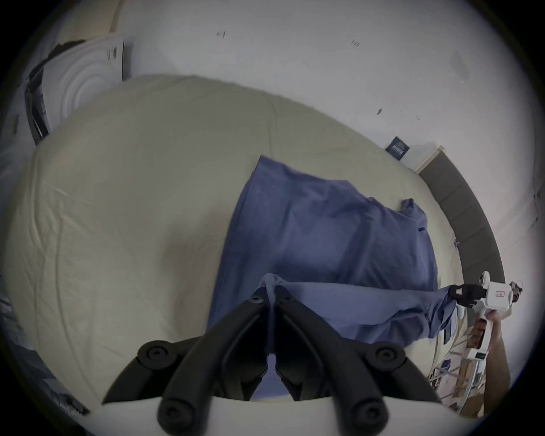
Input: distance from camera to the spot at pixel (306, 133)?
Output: Approx. 36.9 cm.
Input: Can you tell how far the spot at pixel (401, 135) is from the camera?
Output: Approx. 75.3 cm.
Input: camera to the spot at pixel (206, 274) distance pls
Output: Approx. 14.6 cm.
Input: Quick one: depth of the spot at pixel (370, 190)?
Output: Approx. 34.9 cm.
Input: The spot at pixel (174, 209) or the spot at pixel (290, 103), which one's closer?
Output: The spot at pixel (174, 209).
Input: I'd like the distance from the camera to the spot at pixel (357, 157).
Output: Approx. 42.1 cm.
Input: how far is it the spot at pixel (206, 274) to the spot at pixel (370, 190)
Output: Approx. 38.8 cm.
